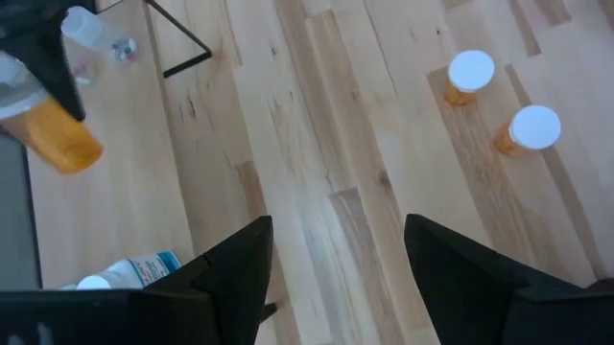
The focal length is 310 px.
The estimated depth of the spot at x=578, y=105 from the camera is 363 millimetres.
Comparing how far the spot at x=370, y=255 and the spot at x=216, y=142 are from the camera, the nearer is the spot at x=370, y=255.
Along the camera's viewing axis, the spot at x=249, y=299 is 79 millimetres out.
